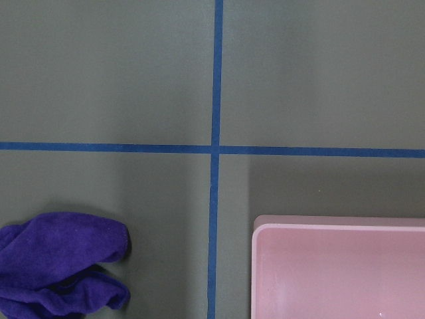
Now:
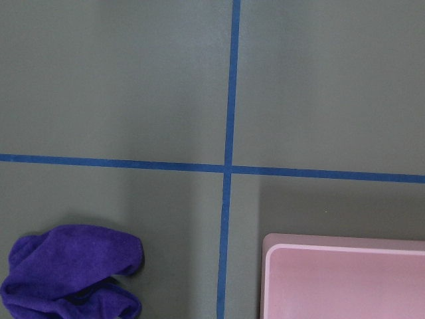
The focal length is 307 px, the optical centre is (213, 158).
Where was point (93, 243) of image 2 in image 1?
[76, 230]
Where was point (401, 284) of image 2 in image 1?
[399, 264]
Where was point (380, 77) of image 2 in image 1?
[374, 47]
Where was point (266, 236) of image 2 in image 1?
[256, 218]
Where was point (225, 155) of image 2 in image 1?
[212, 135]
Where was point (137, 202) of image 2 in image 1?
[121, 187]
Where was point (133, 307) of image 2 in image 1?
[120, 295]
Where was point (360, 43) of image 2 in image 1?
[352, 11]
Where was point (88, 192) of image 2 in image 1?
[70, 178]
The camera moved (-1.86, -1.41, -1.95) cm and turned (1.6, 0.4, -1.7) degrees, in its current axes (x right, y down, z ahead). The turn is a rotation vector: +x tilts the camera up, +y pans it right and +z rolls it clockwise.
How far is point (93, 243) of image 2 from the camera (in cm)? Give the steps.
Same point in image 1: (76, 230)
Lens distortion: small
Corrected for the turn = (76, 230) rotated by (-1.6, -0.4, 1.7) degrees = (70, 235)
Parallax in x = 70 - 93 = -23 px
Pixels from centre = 70 - 213 = -143 px
Depth = (focal length * move right - pixels from centre * move ahead) / parallax = (307 * (-1.86) - (-143) * (-1.95)) / (-23) = (-571.02 - 278.85) / (-23) = -849.87 / (-23) = 37.0 cm
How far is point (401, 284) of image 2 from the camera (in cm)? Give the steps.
Same point in image 1: (399, 264)
Lens distortion: small
Corrected for the turn = (399, 264) rotated by (-1.6, -0.4, 1.7) degrees = (395, 279)
Parallax in x = 395 - 401 = -6 px, too small to triangulate
Depth ≈ 37.4 cm
